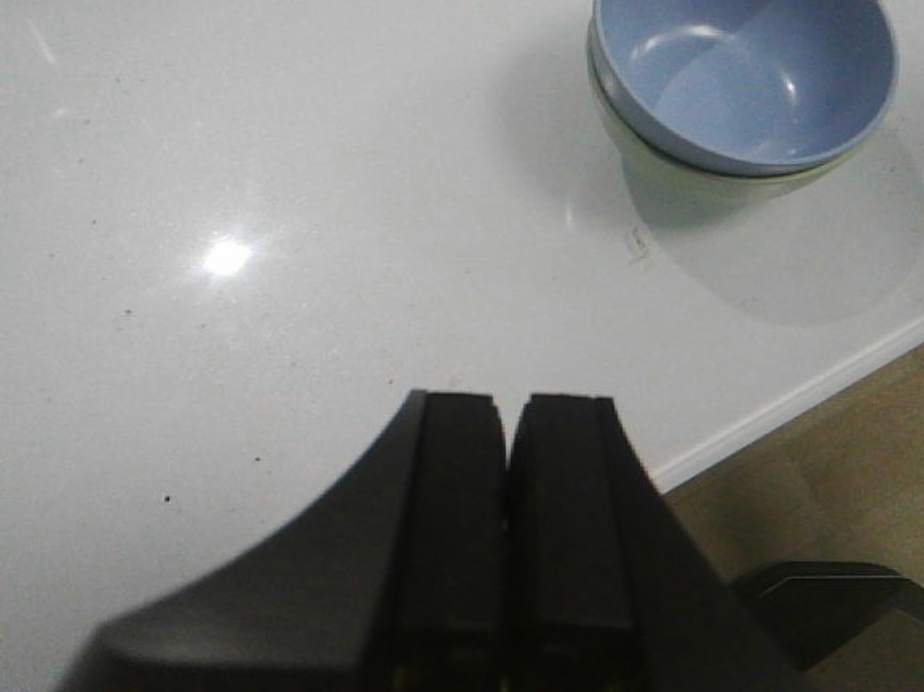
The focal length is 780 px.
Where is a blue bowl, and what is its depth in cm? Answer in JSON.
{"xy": [742, 42], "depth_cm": 38.9}
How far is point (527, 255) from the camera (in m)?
0.367
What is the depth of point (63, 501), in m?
0.320
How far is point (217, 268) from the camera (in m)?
0.363
